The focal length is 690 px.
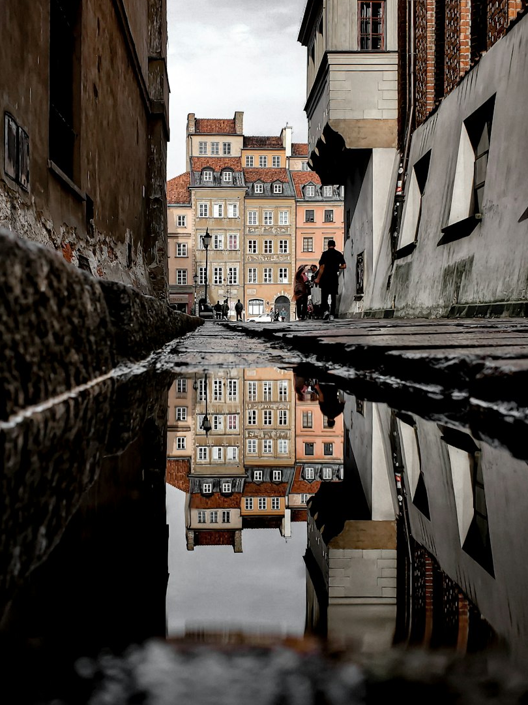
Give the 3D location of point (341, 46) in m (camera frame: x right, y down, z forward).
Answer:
(1.43, -5.64, 12.47)

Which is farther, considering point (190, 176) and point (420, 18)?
point (190, 176)

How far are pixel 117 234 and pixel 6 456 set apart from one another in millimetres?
5826

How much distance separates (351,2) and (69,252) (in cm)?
1040

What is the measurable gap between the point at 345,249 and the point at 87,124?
12.2 metres

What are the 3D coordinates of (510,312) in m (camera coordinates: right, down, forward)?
(2.12, -0.35, 5.99)

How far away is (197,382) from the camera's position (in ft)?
8.18

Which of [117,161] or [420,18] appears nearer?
[117,161]

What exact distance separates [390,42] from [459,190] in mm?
5591

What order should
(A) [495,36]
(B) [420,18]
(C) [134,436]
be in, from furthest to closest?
(B) [420,18] > (A) [495,36] > (C) [134,436]

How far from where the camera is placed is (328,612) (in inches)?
18.7

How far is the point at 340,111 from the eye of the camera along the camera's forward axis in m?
12.3

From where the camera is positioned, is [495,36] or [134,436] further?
[495,36]

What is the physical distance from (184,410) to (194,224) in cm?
4521

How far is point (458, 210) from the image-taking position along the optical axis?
8324mm

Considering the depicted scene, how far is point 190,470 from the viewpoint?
1209 millimetres

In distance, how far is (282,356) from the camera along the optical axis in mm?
4032

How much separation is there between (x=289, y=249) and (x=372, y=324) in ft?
135

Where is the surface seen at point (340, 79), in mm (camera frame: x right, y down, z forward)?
(1395, -4963, 12368)

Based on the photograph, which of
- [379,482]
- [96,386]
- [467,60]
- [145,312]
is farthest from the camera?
[467,60]

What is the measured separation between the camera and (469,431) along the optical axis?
1.36 m

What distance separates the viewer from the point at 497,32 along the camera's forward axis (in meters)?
7.64

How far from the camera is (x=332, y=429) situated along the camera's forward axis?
1585 millimetres
